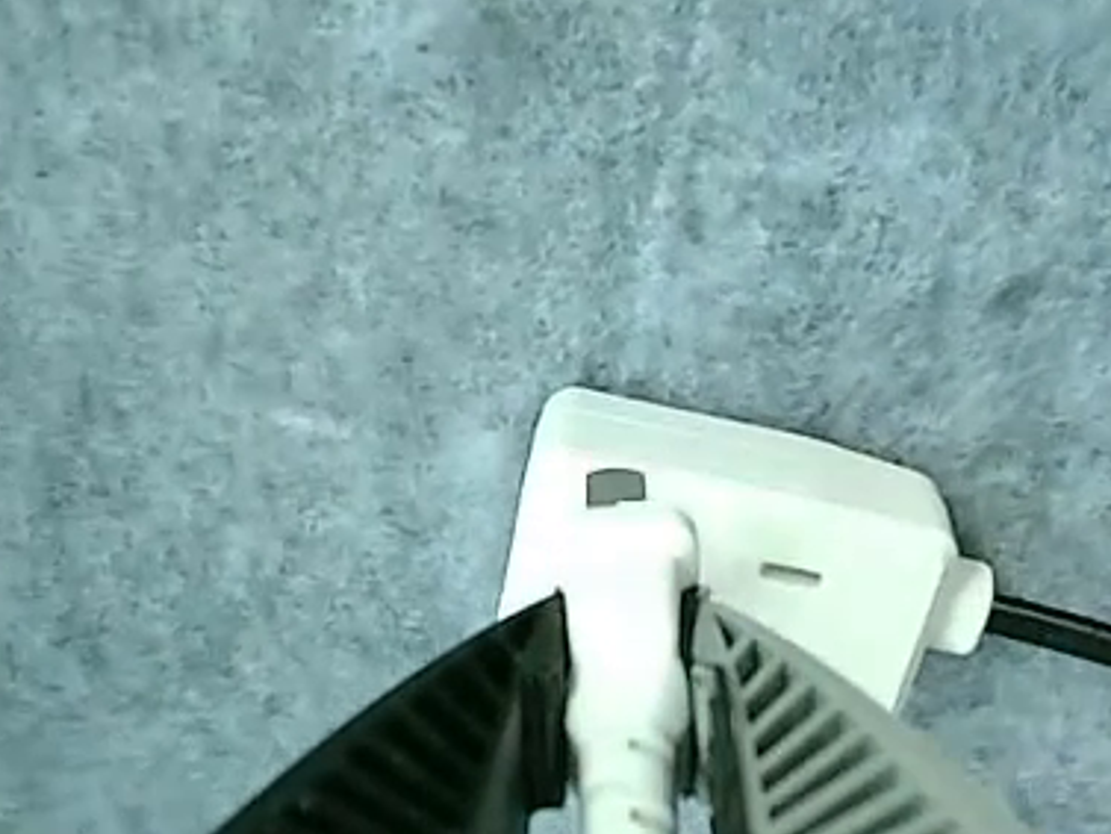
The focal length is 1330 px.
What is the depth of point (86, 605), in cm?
18.0
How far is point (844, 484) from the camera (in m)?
0.150
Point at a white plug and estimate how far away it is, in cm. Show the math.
Pixel: (626, 570)
Endpoints: (567, 730), (682, 734)
Apparent span = √((682 - 567)² + (734 - 730)²) = 115 px
Actual span ≈ 1.1 cm
Depth = focal length · actual span / apparent span = 1330 · 1.1 / 115 = 12.7 cm
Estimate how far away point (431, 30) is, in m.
0.147
